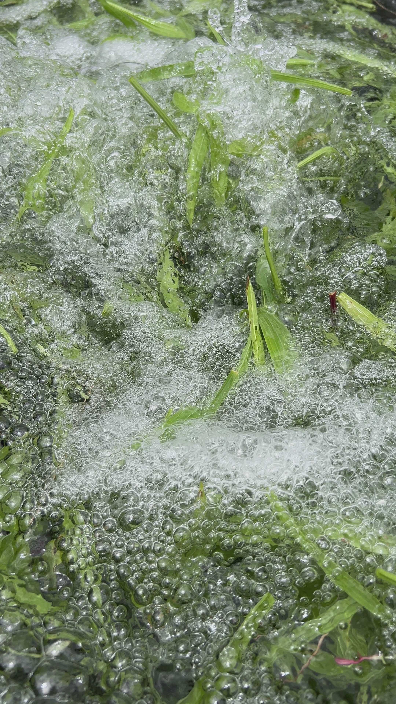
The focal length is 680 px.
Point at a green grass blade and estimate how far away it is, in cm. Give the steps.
Pixel: (329, 563)
Opposite edges: (270, 494), (382, 617)
Apparent span = √((382 - 270)² + (617 - 494)²) = 166 px
True span ≈ 6.1 cm
Depth = focal length · true span / apparent span = 680 · 6.1 / 166 = 25.0 cm
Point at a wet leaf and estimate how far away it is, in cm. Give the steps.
Pixel: (44, 172)
Opposite edges: (20, 219), (73, 110)
Apparent span = √((73 - 20)² + (219 - 110)²) = 121 px
True span ≈ 6.3 cm
Depth = focal length · true span / apparent span = 680 · 6.3 / 121 = 35.4 cm
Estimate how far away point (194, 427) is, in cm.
28.3
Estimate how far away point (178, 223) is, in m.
0.35
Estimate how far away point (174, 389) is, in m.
0.30
